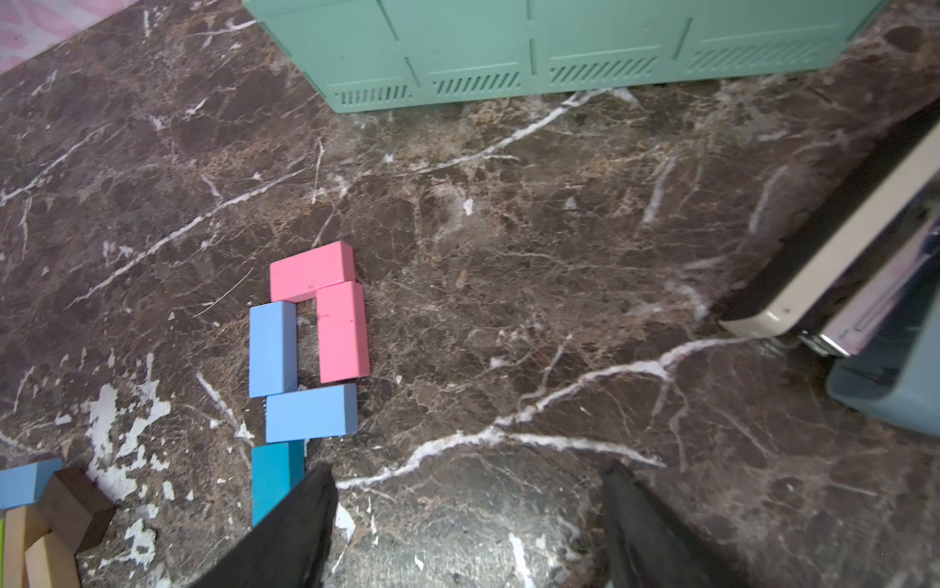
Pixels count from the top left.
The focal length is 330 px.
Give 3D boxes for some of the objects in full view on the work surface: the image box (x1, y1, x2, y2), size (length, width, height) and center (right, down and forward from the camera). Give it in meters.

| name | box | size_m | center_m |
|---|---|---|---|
| pink block | [270, 242, 355, 303] | [0.063, 0.031, 0.016] | [-0.112, -0.012, 0.241] |

